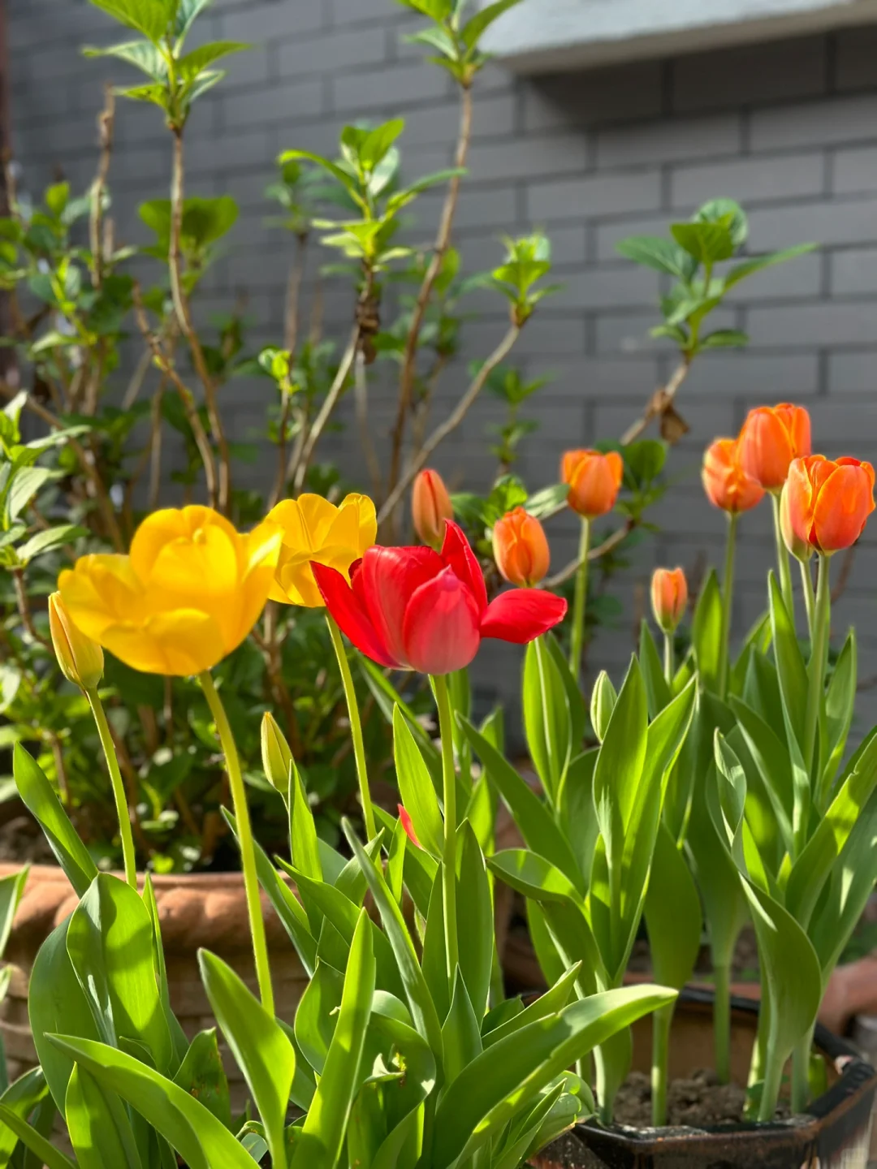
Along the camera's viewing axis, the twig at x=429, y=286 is 147.7 cm out.
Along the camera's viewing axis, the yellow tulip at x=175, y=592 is 74.1 cm out.
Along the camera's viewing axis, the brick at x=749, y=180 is 219.2 cm out.
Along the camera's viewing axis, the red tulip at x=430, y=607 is 79.4 cm out.
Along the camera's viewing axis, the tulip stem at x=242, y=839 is 80.1 cm out.
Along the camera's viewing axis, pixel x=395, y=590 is 80.6 cm out.
